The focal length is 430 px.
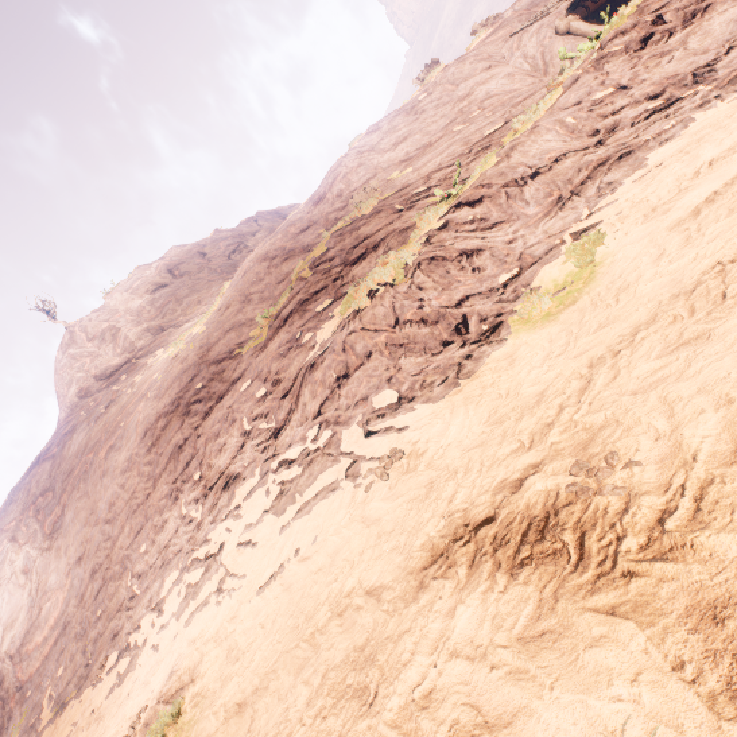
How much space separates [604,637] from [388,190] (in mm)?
12889

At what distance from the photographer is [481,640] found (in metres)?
2.07

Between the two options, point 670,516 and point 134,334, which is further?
point 134,334

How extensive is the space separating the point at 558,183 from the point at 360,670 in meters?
7.43

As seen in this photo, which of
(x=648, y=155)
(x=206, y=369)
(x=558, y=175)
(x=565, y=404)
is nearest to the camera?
(x=565, y=404)

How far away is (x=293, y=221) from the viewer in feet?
55.7

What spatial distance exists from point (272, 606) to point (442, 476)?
8.53 feet

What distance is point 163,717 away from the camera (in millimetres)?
4971

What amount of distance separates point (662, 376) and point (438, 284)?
4.78 meters

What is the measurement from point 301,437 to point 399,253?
152 inches

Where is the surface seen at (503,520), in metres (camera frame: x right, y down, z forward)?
(0.85, 0.96, 2.76)

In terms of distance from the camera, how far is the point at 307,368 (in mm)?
8505

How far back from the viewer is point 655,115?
6.85 meters

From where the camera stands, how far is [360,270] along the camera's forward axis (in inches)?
411

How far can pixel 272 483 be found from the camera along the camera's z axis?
7498 mm

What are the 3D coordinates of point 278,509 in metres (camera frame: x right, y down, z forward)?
(-1.42, 2.21, 6.72)

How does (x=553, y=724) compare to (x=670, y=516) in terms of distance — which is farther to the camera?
(x=670, y=516)

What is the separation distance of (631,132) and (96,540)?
63.3 feet

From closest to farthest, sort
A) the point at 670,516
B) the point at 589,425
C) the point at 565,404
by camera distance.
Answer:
the point at 670,516, the point at 589,425, the point at 565,404

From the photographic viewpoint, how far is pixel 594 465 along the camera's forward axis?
247 cm

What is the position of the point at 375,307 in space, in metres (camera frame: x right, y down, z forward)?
(0.10, -1.05, 7.43)

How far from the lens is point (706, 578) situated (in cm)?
147

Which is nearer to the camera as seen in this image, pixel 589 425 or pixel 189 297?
pixel 589 425
